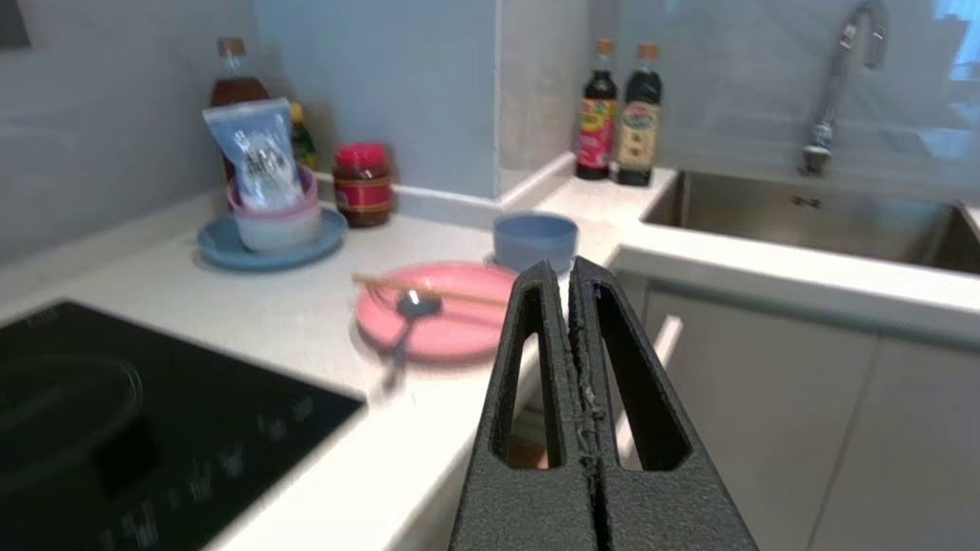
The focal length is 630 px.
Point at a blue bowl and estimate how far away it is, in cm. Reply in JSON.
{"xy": [535, 236], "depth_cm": 84.3}
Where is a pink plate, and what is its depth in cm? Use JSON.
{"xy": [453, 336], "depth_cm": 65.0}
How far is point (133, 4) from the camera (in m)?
0.76
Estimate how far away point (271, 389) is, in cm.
55.9
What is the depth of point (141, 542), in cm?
41.3
